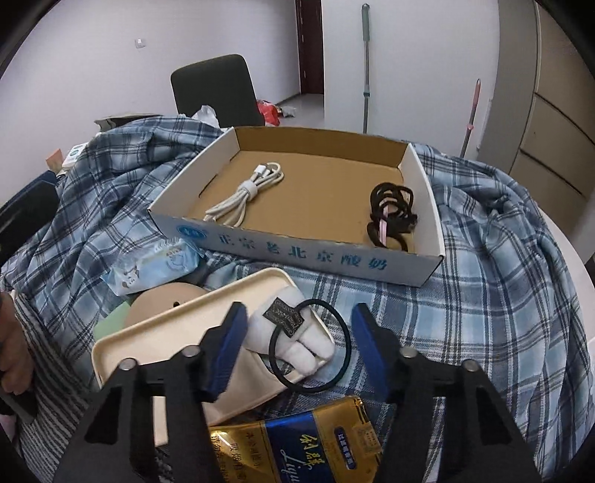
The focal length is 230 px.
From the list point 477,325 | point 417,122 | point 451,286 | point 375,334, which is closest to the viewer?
point 375,334

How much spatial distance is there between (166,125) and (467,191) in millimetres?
440

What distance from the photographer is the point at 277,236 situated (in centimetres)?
15.0

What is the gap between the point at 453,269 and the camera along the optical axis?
16.8 centimetres

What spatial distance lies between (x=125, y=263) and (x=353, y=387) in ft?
0.591

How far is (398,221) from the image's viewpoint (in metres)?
0.188

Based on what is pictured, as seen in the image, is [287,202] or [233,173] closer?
[287,202]

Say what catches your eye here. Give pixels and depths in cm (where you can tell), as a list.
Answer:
- beige tray (179, 327): 12.1 cm
- light blue tissue pack (156, 268): 14.1 cm
- blue plaid shirt (502, 279)
- shallow cardboard box (298, 253): 15.8 cm
- white fluffy hair tie (298, 347)
- bundled white cable (245, 193)

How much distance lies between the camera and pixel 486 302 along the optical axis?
0.466 ft

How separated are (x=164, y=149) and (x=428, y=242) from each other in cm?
36.0

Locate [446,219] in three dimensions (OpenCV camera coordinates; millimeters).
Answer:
(160, -31, 204)

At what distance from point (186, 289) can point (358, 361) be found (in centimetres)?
12.5

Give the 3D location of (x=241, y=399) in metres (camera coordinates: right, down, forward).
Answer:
(-0.030, 0.083, 0.102)

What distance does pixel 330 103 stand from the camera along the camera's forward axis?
1126mm

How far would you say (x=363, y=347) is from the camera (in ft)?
0.299

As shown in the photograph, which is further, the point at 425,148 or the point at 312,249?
the point at 425,148

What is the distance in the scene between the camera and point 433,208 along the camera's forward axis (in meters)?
0.159

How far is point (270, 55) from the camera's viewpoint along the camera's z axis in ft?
7.533
